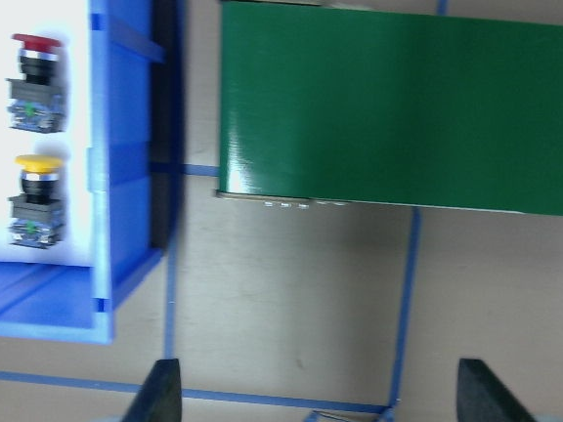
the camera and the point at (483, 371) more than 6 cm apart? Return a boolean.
True
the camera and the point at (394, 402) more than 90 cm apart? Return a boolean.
False
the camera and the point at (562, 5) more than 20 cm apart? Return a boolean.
True
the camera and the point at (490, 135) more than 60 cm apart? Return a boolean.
False
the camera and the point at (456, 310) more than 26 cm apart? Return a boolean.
True
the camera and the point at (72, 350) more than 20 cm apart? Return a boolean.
True
